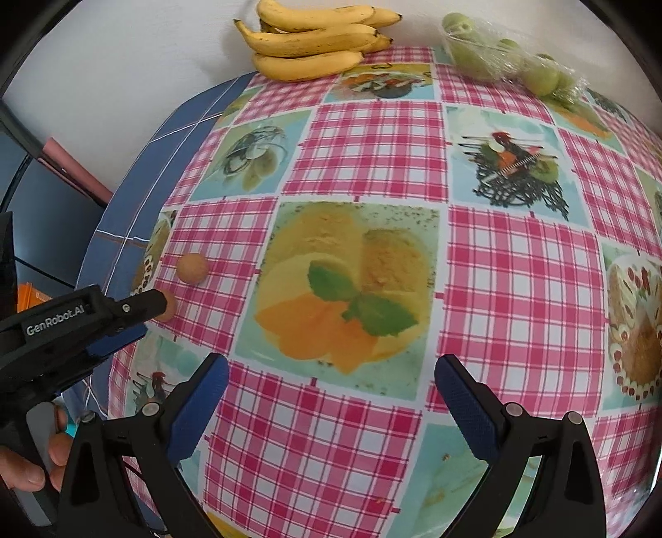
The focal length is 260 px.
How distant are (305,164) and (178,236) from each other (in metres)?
0.142

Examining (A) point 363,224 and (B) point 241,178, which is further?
(B) point 241,178

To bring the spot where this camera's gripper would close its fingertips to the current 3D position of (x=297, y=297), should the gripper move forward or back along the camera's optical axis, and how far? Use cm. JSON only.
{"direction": "forward", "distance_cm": 2.7}

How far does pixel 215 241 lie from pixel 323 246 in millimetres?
98

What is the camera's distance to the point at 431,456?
0.103 meters

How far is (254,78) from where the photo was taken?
0.322 metres

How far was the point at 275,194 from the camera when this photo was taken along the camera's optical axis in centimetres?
19.0

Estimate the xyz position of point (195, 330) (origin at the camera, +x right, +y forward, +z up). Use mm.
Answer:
(-102, 172, -35)

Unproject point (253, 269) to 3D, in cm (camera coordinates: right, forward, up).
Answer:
(-5.4, 17.4, 1.1)

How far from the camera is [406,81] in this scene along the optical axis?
20.4 centimetres

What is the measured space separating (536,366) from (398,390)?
82mm

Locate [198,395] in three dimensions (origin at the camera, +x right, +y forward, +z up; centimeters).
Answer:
(-4.8, 7.7, -4.1)

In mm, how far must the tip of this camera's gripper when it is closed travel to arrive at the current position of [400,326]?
40

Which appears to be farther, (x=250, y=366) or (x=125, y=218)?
(x=125, y=218)

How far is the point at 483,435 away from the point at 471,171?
0.166m

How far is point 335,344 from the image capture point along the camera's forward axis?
0.139 m

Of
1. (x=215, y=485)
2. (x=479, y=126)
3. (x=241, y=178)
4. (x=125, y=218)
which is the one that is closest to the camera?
(x=215, y=485)

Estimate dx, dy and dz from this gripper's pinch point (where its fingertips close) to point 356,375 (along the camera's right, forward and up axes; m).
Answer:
(0.014, 0.001, -0.012)

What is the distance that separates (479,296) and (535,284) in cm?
4.0

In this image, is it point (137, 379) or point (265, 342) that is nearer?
point (265, 342)

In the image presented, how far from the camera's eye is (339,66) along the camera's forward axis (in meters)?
0.234

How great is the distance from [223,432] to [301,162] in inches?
8.47

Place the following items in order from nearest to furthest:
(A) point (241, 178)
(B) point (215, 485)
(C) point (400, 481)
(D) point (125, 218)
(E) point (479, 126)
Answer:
(C) point (400, 481) < (B) point (215, 485) < (E) point (479, 126) < (A) point (241, 178) < (D) point (125, 218)

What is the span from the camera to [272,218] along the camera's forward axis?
0.601ft

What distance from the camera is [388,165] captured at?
0.556ft

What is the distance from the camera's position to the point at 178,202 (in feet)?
0.781

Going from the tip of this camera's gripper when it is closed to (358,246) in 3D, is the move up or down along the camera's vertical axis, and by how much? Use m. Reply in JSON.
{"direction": "up", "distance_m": 0.060}
